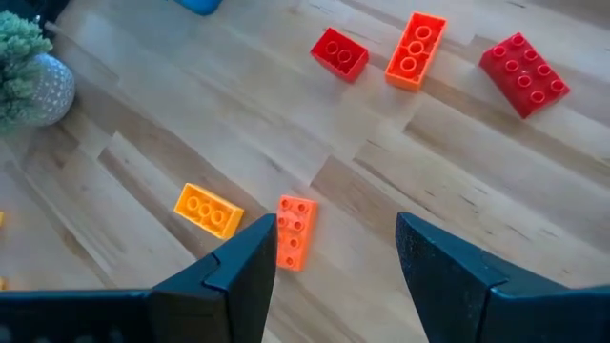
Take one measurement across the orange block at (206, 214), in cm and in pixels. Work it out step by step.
Real size ≈ 3.5 cm
Edges: (200, 227), (217, 196)
Size in pixels = √((217 - 200)² + (227 - 196)²) = 35 px
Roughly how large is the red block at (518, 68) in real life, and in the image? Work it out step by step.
Real size ≈ 6.3 cm
Edges: (498, 44), (547, 105)
Size in pixels = √((547 - 498)² + (105 - 44)²) = 78 px
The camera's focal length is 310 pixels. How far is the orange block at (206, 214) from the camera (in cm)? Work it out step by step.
Depth = focal length × real size / size in pixels = 310 × 3.5 / 35 = 31.0 cm
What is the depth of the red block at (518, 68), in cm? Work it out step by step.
Depth = focal length × real size / size in pixels = 310 × 6.3 / 78 = 25.0 cm
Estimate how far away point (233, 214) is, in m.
0.298
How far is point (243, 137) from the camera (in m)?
0.332
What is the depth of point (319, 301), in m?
0.282
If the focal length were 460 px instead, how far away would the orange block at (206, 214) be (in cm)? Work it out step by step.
Depth = focal length × real size / size in pixels = 460 × 3.5 / 35 = 46.0 cm
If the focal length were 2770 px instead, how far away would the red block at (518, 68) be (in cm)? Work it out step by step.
Depth = focal length × real size / size in pixels = 2770 × 6.3 / 78 = 223.7 cm
